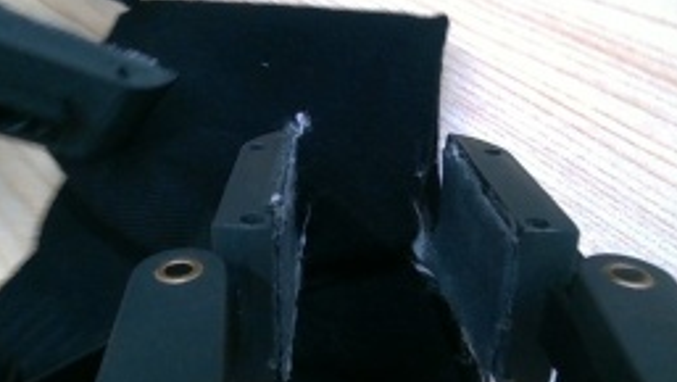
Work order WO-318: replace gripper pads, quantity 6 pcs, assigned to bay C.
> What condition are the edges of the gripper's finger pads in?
The edges of the finger pads look worn and frayed.
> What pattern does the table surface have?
wood grain
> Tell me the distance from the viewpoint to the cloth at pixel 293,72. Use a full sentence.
The camera's distance to the cloth at pixel 293,72 comes out to 0.127 m.
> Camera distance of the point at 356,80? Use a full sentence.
The depth of the point at 356,80 is 0.124 m.
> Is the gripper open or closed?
open
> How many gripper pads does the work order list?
The work order lists 6 pcs of gripper pads.
